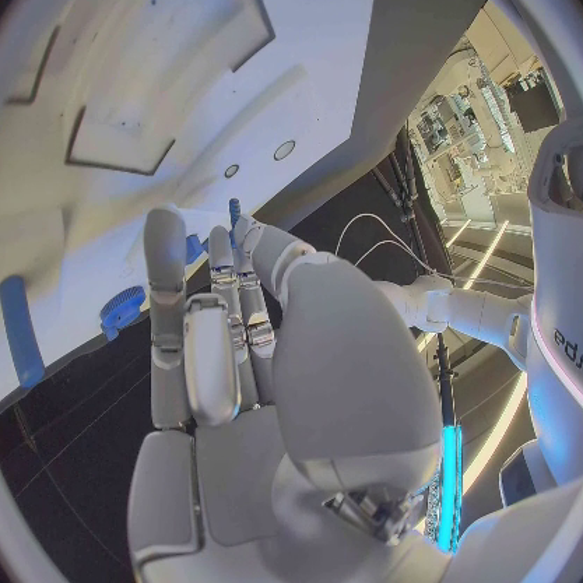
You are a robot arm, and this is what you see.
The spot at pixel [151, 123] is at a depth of 4.5 cm.
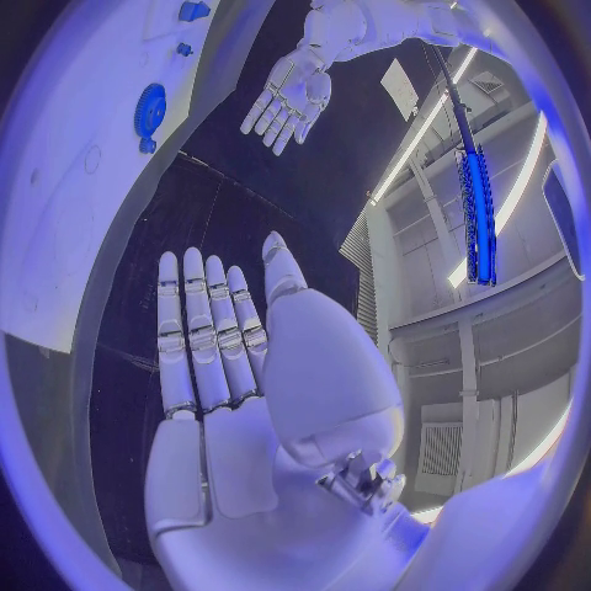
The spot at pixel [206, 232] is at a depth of 73.0 cm.
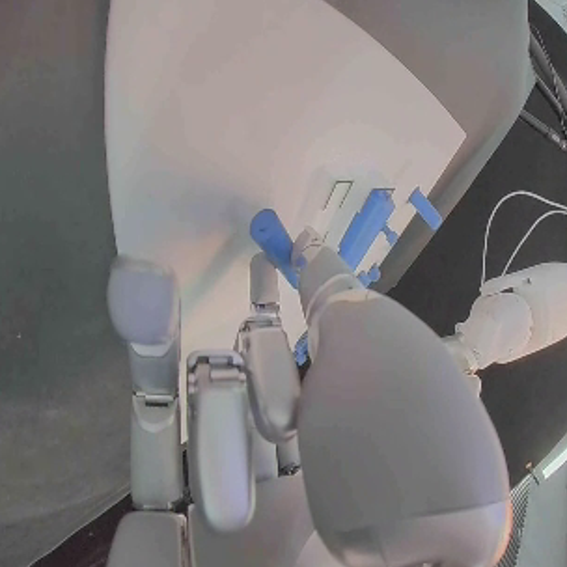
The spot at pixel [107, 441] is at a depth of 17.8 cm.
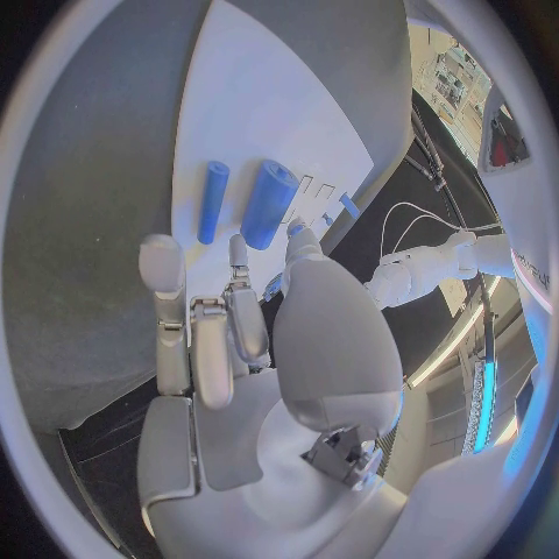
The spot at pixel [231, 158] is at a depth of 9.2 cm.
